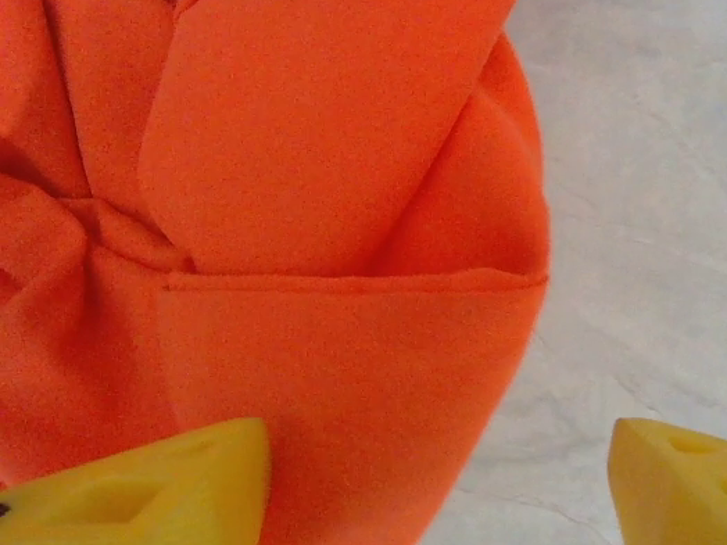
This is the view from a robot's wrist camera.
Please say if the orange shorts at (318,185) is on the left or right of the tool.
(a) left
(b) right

a

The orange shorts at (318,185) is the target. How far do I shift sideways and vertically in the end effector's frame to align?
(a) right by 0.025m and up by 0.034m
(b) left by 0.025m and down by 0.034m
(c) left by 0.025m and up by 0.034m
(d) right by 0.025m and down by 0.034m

c

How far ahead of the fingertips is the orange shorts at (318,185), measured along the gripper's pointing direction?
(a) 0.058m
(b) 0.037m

b

